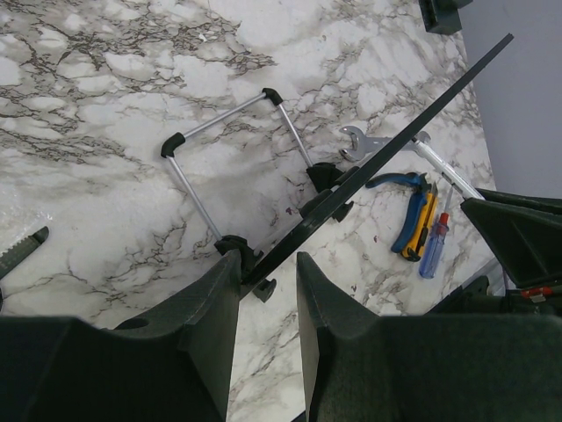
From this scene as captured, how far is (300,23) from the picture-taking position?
16.76 inches

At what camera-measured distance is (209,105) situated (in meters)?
0.333

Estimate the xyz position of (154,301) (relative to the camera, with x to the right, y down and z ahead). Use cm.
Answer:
(-10.6, 7.0, 28.1)

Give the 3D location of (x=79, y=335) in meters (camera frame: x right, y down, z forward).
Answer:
(-0.022, 0.013, 0.037)

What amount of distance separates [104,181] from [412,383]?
0.285 meters

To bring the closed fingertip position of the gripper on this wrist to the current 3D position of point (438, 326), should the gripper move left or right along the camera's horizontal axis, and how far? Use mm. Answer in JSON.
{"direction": "right", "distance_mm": 22}

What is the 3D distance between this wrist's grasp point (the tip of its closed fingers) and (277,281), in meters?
0.217

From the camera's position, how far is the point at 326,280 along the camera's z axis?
0.109m

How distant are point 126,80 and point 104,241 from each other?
13.5 cm

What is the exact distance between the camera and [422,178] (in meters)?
0.525

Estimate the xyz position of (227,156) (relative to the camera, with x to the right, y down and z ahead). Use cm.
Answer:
(-5.5, -5.7, 33.9)

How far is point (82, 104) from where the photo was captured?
10.39 inches

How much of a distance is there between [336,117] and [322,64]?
70 millimetres

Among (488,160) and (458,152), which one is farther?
(488,160)

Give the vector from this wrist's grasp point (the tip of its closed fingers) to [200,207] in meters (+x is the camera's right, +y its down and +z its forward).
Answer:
(-0.068, -0.026, 0.162)

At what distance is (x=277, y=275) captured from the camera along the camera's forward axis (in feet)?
1.184

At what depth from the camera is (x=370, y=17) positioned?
521 millimetres

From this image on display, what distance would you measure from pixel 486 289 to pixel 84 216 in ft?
2.195

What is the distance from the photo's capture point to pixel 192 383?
0.068 meters

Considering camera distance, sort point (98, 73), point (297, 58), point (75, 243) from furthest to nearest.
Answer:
point (297, 58) > point (98, 73) > point (75, 243)

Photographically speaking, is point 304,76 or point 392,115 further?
point 392,115

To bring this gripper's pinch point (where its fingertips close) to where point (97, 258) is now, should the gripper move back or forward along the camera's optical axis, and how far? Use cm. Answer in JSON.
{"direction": "forward", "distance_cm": 11.0}

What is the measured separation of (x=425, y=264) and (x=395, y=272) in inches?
2.65

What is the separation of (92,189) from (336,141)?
0.950 ft

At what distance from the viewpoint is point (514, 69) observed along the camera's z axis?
0.699 metres

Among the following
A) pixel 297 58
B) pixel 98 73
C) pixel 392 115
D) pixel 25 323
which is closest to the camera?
pixel 25 323

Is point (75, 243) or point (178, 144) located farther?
point (178, 144)
